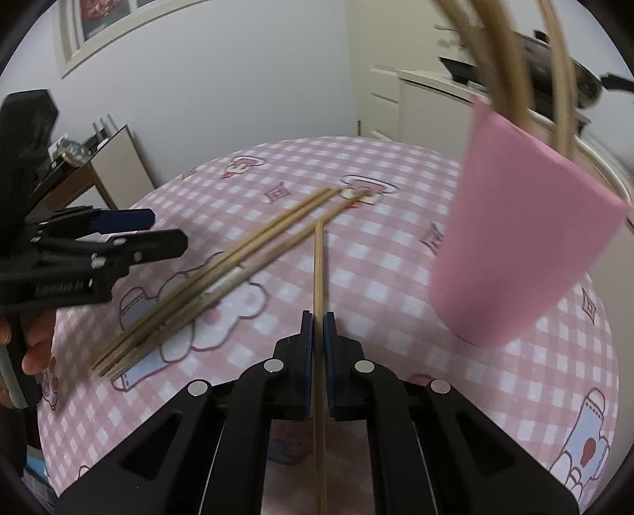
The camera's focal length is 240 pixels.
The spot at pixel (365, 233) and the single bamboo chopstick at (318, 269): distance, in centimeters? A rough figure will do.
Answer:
5 cm.
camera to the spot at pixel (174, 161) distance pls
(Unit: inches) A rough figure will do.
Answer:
48 in.
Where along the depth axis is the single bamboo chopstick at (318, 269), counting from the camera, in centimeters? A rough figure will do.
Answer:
15 cm.
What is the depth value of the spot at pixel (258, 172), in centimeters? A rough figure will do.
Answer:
25 cm.
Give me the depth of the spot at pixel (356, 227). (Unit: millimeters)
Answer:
177 mm.
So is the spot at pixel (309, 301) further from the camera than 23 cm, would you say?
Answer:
No.
